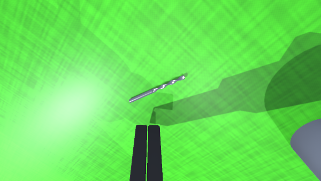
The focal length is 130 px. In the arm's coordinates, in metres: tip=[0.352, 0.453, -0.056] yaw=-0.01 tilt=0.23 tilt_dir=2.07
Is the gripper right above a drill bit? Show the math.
Drill bit: at (155, 89)
Where the gripper would land: (149, 122)
Offset right in the picture: about 0.007 m
Offset up in the picture: about 0.044 m
Picture right, in the arm's axes = (cos(yaw), sin(yaw)) = (cos(-0.01), sin(-0.01)) = (1.000, -0.010)
Picture up, in the arm's axes = (-sin(yaw), cos(yaw)) = (0.010, 1.000)
Move = offset right * picture right + offset up * picture up = 0.007 * (1.000, -0.010) + 0.044 * (0.010, 1.000) = (0.007, 0.044) m
New position = tip + move = (0.352, 0.453) + (0.007, 0.044) = (0.359, 0.497) m
Distance to move = sqrt(0.007^2 + 0.044^2) = 0.045 m
Lined up (within 0.02 m)? 0.045 >= 0.02, so no
